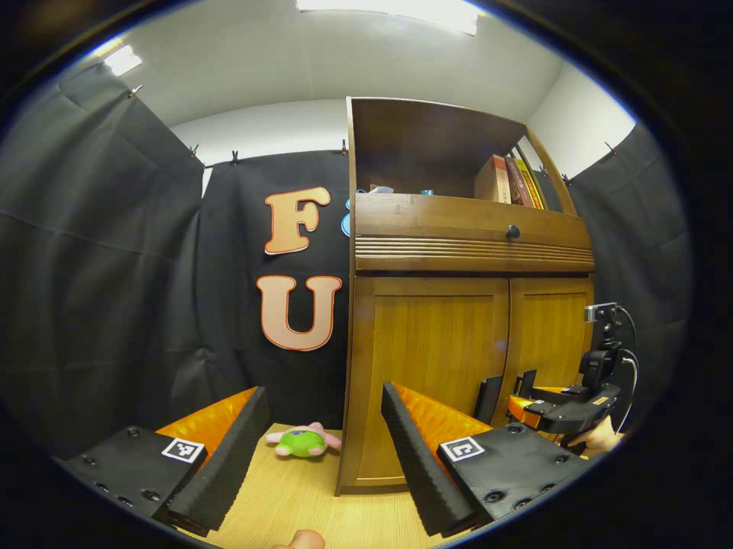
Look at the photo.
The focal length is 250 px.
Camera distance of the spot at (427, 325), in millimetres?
383
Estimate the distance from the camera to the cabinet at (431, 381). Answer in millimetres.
372
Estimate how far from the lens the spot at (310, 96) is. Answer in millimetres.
1690
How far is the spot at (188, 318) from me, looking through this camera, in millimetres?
688
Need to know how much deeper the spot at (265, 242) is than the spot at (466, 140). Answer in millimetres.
205
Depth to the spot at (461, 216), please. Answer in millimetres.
404
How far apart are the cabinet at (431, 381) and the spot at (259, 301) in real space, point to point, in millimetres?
731
